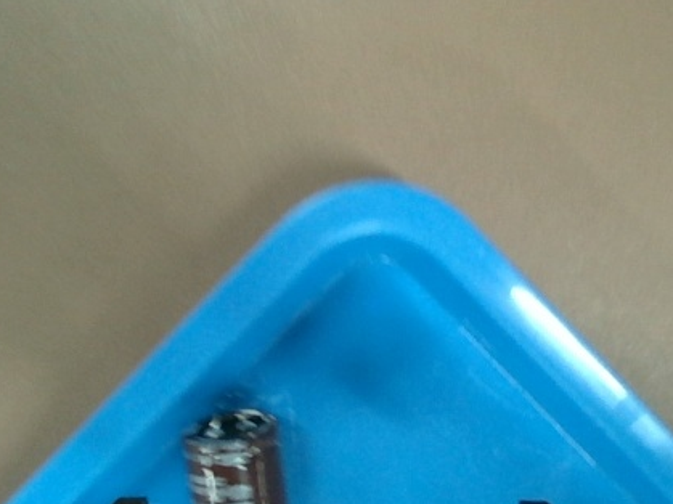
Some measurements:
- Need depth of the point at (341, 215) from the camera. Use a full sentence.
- By my estimate, the point at (341, 215) is 17.0 centimetres from the camera.
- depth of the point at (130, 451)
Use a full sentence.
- From where the picture was taken, the point at (130, 451) is about 18.4 centimetres away.
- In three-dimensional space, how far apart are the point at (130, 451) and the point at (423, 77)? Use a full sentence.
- The point at (423, 77) lies at a distance from the point at (130, 451) of about 14.4 centimetres.
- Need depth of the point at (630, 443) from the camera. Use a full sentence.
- From the viewpoint of this photo, the point at (630, 443) is 17.1 centimetres away.
